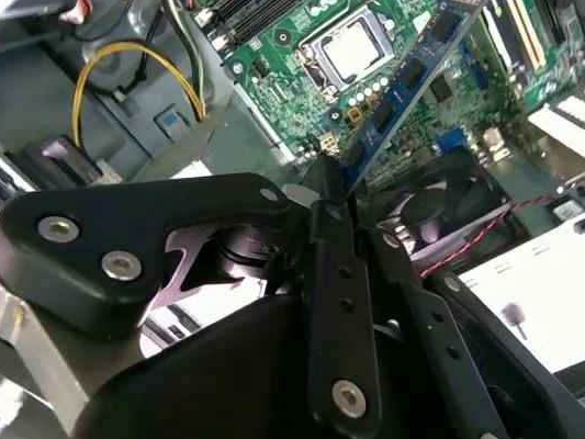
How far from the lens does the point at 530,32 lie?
31.5 centimetres

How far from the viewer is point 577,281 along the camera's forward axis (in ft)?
1.52

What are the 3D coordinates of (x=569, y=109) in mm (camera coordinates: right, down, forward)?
(214, -85, 328)

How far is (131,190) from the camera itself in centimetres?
9.0

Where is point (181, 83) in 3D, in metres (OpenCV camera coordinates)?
(-0.084, -0.102, 0.328)

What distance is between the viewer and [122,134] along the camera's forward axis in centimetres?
37.3

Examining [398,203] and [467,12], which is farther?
[398,203]

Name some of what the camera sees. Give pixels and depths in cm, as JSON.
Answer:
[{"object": "ram", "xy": [414, 69], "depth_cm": 14.3}]

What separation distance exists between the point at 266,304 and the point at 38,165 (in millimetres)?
203

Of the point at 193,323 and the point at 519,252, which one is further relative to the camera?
the point at 193,323

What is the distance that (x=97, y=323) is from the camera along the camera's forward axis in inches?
2.76

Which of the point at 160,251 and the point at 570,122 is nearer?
the point at 160,251

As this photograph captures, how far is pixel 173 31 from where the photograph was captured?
340 millimetres

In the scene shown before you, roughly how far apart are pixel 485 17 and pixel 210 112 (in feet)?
0.70

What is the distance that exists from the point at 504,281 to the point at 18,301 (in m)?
0.24

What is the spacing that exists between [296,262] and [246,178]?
0.03 m

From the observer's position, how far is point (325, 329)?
0.07m

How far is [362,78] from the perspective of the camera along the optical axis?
34.3 cm
